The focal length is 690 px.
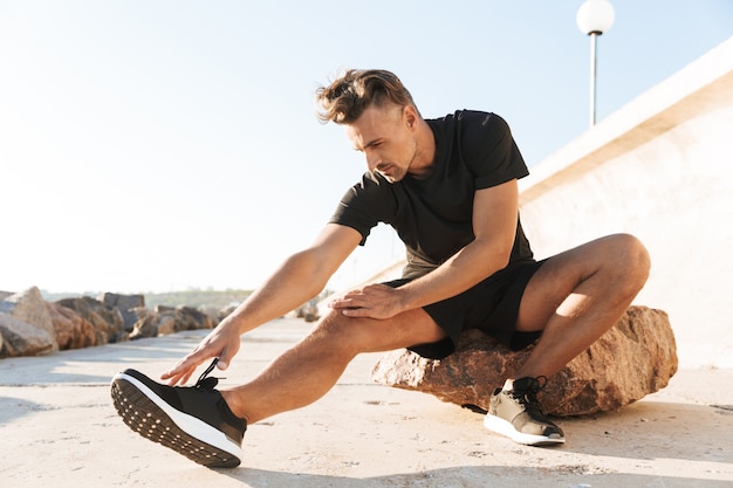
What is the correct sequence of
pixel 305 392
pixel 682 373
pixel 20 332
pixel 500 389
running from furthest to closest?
pixel 20 332
pixel 682 373
pixel 500 389
pixel 305 392

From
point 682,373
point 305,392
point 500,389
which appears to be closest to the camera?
point 305,392

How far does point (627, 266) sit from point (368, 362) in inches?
140

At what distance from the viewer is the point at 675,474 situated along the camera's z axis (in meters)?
1.82

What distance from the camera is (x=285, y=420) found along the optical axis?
2.71m

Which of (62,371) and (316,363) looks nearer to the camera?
(316,363)

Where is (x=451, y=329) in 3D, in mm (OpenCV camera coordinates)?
(311, 313, 2510)

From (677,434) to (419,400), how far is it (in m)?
1.25

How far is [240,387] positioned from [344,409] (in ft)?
3.53

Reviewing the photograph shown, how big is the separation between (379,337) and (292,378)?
0.38 metres

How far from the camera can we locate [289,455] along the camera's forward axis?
208cm

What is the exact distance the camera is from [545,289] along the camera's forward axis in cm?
250

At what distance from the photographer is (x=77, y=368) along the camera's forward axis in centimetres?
498

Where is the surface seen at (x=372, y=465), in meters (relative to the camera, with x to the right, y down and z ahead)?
(0.02, 0.63, 1.95)

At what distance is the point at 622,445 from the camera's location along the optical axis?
223 cm

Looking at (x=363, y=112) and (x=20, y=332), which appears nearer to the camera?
(x=363, y=112)

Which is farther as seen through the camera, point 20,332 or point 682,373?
point 20,332

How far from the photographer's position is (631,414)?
9.23 ft

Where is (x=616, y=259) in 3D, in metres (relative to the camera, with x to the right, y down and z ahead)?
(0.89, 0.05, 2.43)

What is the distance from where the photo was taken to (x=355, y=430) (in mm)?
2516

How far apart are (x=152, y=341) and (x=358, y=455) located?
28.8 ft

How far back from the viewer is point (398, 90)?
2479mm

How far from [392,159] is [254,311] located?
0.73 m
